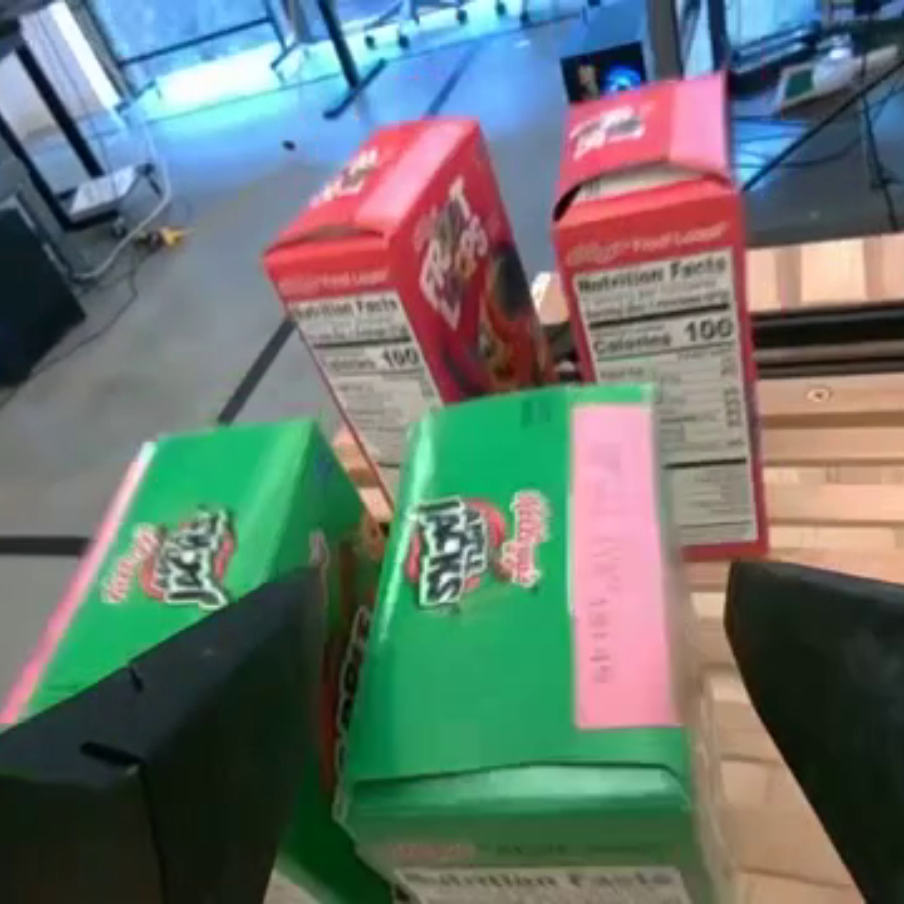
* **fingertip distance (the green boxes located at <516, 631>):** 1.2 centimeters.
